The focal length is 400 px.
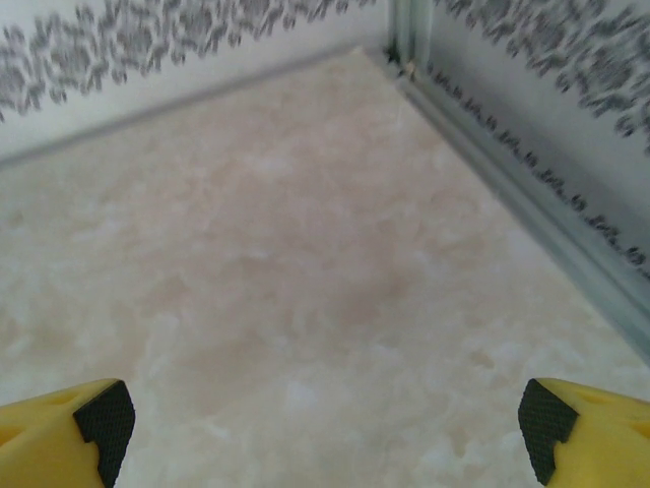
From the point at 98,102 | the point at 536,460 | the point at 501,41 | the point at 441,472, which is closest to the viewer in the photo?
the point at 536,460

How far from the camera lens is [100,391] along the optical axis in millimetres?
83

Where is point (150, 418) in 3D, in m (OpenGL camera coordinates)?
(-0.103, -0.100, -0.234)

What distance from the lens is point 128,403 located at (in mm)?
93

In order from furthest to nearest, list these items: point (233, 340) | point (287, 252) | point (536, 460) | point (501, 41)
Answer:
point (501, 41), point (287, 252), point (233, 340), point (536, 460)

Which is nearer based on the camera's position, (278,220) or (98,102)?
(278,220)

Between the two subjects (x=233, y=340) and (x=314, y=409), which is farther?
(x=233, y=340)

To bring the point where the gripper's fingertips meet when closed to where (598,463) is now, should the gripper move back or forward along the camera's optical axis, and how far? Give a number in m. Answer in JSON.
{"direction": "back", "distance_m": 0.024}

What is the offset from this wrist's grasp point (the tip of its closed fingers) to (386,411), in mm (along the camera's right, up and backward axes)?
(33, -55, -128)

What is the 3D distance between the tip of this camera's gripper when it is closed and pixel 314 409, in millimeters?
145

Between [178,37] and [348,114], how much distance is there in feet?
0.596

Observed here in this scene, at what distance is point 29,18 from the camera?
1.086 feet

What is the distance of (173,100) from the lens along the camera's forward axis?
423 millimetres

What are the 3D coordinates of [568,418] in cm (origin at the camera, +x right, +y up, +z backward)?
(4.7, -3.3, -7.7)

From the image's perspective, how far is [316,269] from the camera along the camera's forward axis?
28.1 centimetres

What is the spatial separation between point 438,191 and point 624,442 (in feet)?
0.854

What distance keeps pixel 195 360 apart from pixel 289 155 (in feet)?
0.625

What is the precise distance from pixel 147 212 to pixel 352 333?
0.665 ft

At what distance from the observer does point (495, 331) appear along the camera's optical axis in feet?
0.789

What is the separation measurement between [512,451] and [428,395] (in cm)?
4.9

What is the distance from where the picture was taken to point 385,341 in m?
0.246

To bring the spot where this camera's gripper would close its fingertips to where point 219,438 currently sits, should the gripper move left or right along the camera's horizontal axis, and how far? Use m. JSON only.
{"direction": "left", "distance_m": 0.060}

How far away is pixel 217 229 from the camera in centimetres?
31.3

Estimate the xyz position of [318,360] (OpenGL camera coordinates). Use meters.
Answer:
(-0.004, -0.068, -0.243)

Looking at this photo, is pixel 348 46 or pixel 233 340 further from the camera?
pixel 348 46

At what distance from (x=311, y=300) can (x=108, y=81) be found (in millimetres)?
307

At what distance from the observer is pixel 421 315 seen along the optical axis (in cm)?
25.2
